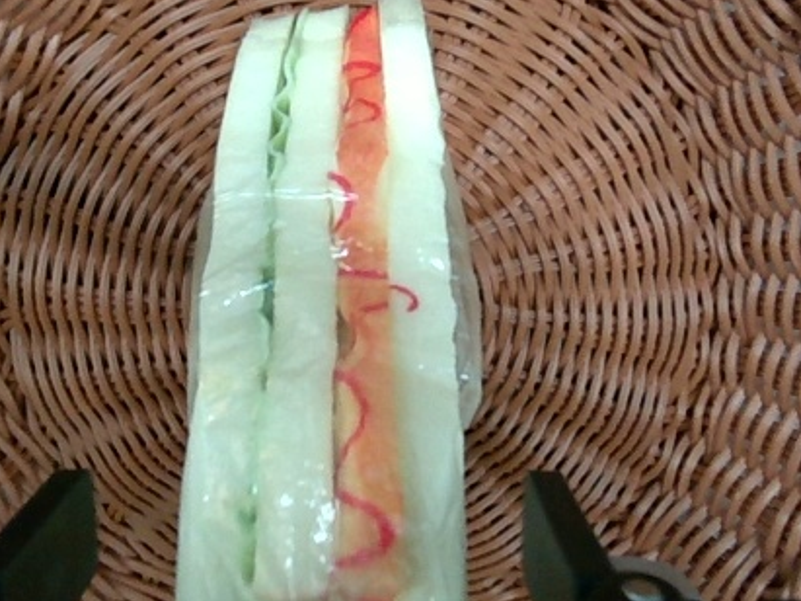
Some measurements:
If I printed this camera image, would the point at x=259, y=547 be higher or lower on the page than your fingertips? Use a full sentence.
In the camera image, the point at x=259, y=547 appears lower than the fingertips.

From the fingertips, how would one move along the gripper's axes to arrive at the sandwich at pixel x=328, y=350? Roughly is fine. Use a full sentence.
Seen from the gripper's frame, the fingertips reach the sandwich at pixel x=328, y=350 by moving 0 centimetres to the right, 4 centimetres up and 2 centimetres back.

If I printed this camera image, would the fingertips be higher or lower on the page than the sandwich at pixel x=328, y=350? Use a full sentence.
In the camera image, the fingertips appear lower than the sandwich at pixel x=328, y=350.

